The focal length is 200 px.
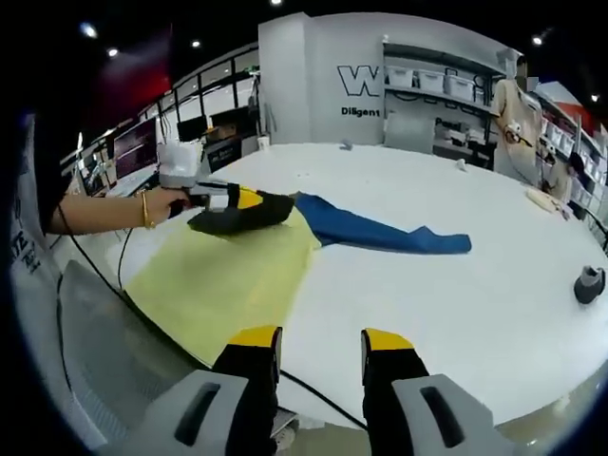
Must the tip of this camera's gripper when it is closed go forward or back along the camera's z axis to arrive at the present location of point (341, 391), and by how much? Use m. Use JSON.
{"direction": "forward", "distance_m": 0.038}

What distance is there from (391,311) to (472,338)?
0.131m

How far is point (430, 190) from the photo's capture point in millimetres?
544

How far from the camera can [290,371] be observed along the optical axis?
0.188 metres

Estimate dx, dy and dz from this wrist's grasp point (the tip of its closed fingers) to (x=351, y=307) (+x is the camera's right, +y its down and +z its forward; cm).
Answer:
(3.7, 3.9, 12.8)

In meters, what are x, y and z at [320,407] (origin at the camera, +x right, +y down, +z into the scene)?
(0.005, 0.175, 0.152)

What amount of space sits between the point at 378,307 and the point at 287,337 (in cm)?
12.7

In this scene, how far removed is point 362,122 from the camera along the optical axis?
2.395 m

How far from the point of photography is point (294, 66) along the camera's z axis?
1930 millimetres

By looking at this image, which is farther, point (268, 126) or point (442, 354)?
point (268, 126)

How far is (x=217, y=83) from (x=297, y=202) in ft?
14.523

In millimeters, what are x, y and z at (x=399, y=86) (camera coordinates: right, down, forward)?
(860, -1543, 1489)

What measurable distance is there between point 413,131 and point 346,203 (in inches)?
63.60

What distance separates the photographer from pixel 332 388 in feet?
0.557

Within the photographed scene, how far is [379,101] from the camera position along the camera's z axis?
6.991 ft

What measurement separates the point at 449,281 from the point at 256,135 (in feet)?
9.647

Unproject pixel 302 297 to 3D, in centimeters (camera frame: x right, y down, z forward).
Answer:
(-1.8, 8.5, 27.5)

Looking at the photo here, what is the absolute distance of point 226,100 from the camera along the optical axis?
3.077m

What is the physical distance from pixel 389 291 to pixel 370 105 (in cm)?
276.6

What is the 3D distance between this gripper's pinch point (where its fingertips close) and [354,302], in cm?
14.5

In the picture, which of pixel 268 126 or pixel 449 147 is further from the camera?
pixel 268 126

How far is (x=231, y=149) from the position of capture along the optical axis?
2.251 metres

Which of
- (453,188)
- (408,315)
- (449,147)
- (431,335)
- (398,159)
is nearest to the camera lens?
(431,335)

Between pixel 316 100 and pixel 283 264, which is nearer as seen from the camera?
pixel 283 264

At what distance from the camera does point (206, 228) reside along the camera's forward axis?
42.8cm

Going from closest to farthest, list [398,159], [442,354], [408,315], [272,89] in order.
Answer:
[442,354]
[408,315]
[398,159]
[272,89]

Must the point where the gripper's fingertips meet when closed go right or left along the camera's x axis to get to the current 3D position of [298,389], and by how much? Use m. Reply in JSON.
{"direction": "left", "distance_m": 0.029}
